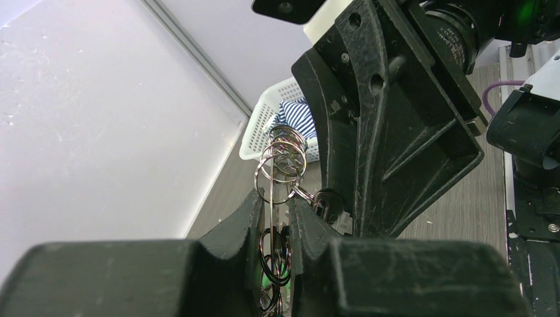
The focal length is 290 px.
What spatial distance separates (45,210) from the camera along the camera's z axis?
585mm

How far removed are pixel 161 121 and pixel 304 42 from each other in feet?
1.439

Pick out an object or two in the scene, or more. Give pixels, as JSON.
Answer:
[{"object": "keyring", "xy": [282, 162]}]

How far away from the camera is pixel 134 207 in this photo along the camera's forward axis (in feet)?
2.364

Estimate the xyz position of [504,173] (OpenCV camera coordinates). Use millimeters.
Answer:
(344, 20, 433)

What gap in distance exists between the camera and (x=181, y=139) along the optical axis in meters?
0.829

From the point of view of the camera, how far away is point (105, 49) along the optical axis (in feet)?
2.245

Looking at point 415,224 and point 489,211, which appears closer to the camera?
point 489,211

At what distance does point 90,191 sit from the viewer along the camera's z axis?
649mm

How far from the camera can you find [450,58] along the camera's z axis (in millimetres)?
144

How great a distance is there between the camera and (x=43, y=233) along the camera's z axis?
0.579m

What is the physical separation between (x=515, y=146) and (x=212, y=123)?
772mm

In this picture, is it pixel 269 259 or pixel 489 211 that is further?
pixel 489 211

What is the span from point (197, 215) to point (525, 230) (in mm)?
718

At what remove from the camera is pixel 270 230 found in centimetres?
12.1

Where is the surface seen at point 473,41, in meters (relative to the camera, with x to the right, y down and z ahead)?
(0.122, -0.074, 0.177)

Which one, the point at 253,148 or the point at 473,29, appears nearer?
the point at 473,29

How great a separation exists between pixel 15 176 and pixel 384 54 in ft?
2.346
